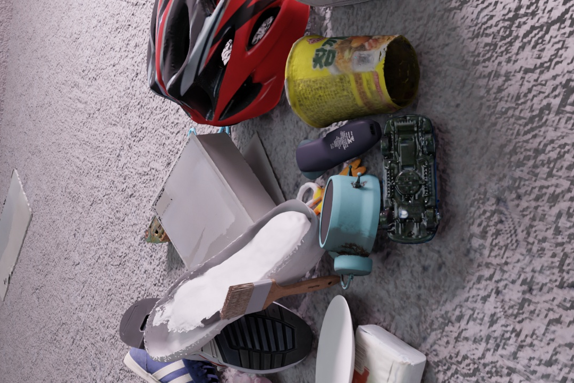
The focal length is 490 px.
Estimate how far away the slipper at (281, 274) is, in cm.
55.4
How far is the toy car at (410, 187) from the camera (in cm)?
45.6
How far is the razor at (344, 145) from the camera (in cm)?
51.6
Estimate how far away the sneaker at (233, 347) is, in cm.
63.8
